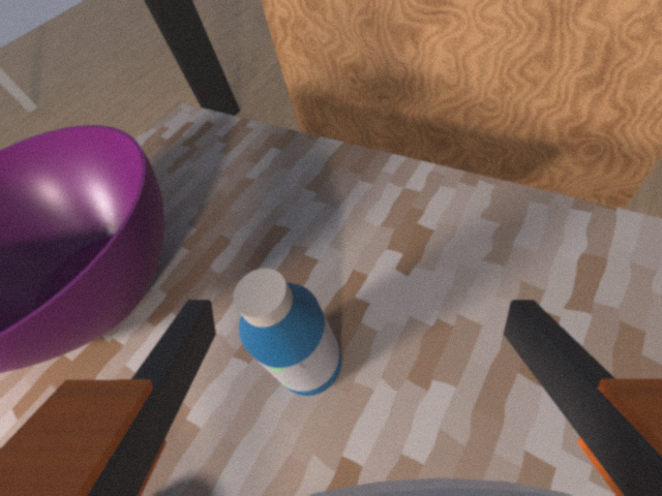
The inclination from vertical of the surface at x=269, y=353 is 30 degrees.
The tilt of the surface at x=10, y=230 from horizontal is 58 degrees.
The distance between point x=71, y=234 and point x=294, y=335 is 0.35 m.
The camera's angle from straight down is 37 degrees.
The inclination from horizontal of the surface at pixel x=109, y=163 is 68 degrees.
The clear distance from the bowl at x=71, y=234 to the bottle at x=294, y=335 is 0.11 m.
